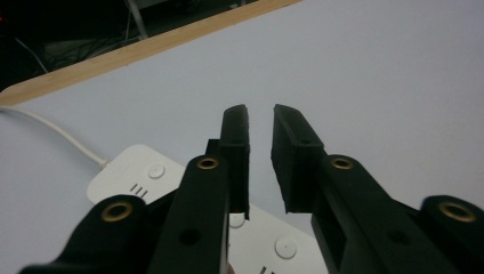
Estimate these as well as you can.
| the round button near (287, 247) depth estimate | 17.4 centimetres |
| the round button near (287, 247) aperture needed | 1.4 centimetres |
